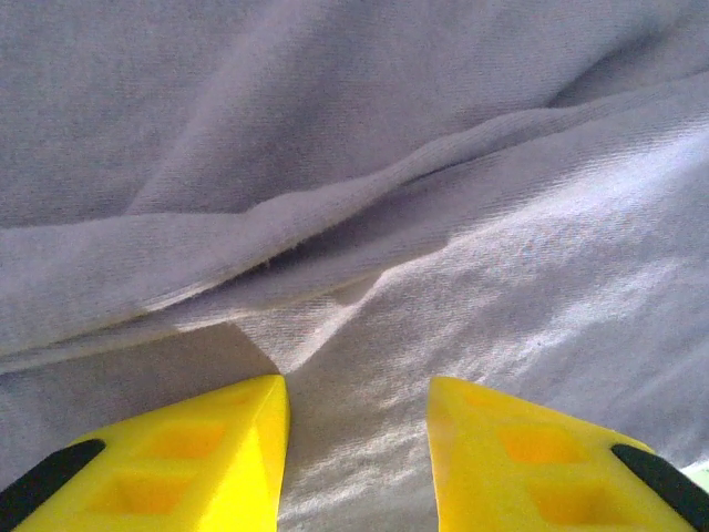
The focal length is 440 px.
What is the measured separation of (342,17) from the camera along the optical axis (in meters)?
0.08

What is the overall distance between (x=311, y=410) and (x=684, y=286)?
11.6 centimetres

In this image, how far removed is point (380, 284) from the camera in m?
0.10

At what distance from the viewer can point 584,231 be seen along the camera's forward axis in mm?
112

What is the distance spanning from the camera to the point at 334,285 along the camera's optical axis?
3.39 inches

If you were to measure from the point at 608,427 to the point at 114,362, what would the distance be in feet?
0.44

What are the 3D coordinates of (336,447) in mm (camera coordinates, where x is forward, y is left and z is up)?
(98, 4, -42)

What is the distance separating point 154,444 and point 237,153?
5.1cm

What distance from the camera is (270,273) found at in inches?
3.28

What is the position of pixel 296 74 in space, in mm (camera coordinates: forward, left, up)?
(81, 11, 36)

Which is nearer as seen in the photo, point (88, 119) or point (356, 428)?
point (88, 119)

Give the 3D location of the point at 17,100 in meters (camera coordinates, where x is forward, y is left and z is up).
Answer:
(0.068, 0.053, 0.026)

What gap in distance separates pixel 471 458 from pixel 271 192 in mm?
57

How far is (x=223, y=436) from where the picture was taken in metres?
0.07

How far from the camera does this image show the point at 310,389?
9.4cm

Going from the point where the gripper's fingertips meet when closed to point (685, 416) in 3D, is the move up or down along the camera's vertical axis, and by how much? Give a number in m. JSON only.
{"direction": "down", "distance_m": 0.020}

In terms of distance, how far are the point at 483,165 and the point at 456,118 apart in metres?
0.01

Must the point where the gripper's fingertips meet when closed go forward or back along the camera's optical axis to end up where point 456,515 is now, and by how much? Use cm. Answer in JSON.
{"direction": "back", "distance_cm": 2.3}

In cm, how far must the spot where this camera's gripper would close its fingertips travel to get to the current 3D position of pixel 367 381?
0.5

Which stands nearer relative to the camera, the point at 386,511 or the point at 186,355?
the point at 186,355

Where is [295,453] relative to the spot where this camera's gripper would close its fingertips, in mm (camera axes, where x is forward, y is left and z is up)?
(0, 14, -12)

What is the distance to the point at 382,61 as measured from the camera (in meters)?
0.09

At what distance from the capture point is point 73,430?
80 millimetres
